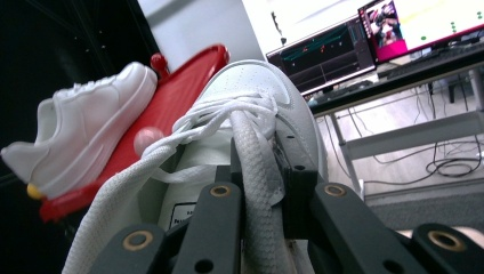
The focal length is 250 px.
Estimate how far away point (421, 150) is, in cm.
194.7
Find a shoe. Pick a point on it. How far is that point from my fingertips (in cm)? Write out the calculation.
Where the fingertips would meet: at (261, 151), depth ≈ 11.2 cm
Shoe: at (86, 117), depth ≈ 37.0 cm
Forward = object depth - fingertip depth = 37.0 - 11.2 = 25.8 cm
Right of the fingertips ≈ -24.2 cm
Down from the fingertips ≈ -3.6 cm
Straight-line distance = √(forward² + right² + down²) = √(25.8² + (-24.2)² + (-3.6)²) = 35.6 cm
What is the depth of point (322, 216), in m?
0.068
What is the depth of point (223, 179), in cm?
8.7
